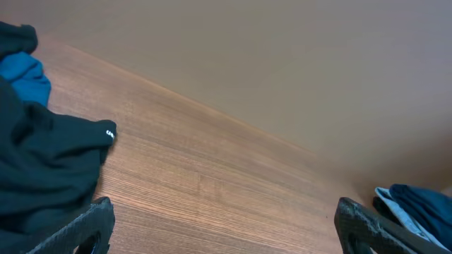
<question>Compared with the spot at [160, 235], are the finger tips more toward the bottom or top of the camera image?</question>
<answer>top</answer>
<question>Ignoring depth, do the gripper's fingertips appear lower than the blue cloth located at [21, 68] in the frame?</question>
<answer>yes</answer>
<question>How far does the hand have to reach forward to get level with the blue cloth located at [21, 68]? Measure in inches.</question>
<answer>11.3in</answer>
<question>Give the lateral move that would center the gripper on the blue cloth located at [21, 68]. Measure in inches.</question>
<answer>left by 12.6in</answer>
